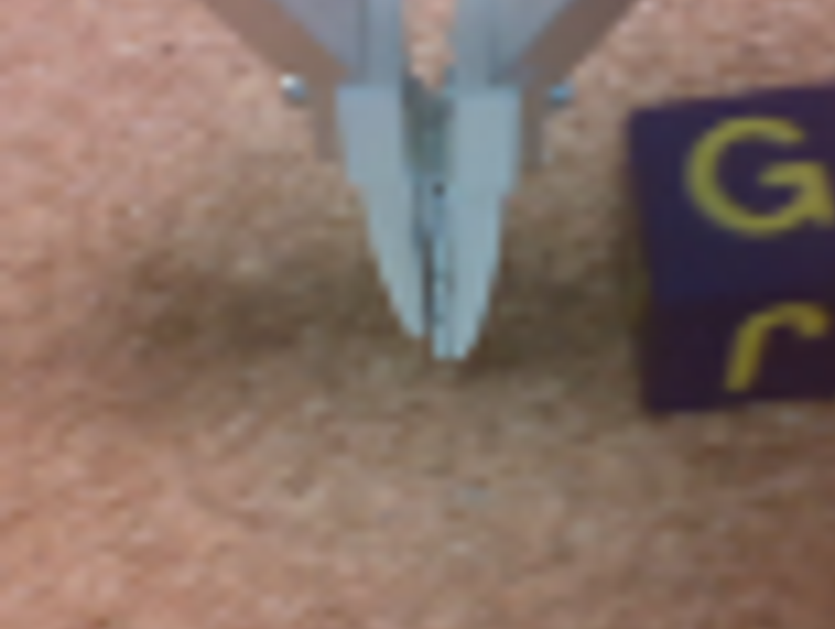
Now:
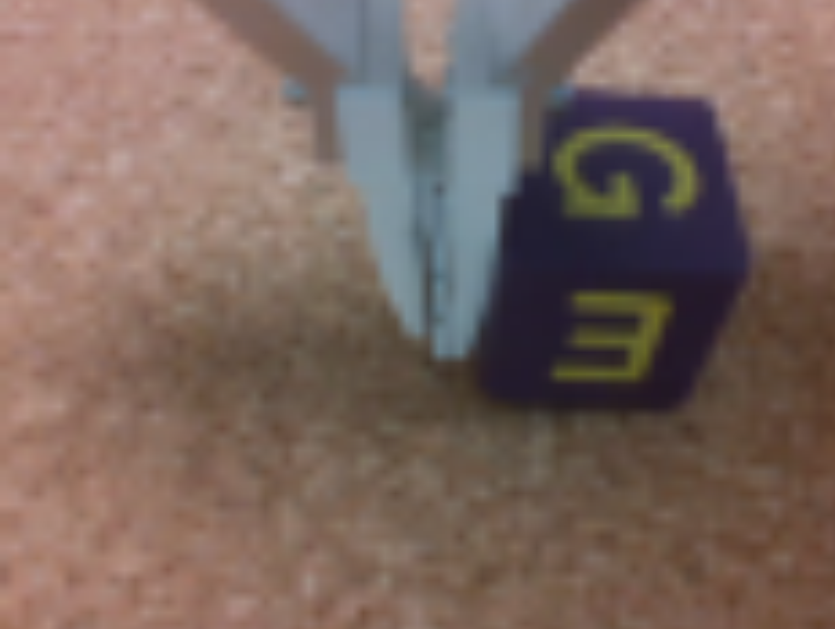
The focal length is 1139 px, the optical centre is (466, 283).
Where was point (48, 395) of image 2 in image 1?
out of view
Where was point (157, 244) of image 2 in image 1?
out of view
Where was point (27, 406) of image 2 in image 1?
out of view
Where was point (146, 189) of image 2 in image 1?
out of view
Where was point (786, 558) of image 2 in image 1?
out of view
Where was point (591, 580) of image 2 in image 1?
out of view
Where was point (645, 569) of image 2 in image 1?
out of view
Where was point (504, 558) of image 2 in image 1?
out of view
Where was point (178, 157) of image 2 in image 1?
out of view
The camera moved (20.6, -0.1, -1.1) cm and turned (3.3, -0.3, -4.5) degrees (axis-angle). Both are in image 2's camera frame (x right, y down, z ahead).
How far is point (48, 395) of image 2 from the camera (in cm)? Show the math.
Match in image 1: out of view, so can't triangulate
Depth by eye: about 19.0 cm
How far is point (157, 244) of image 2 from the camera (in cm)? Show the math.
Match in image 1: out of view, so can't triangulate
Depth by eye: about 21.0 cm
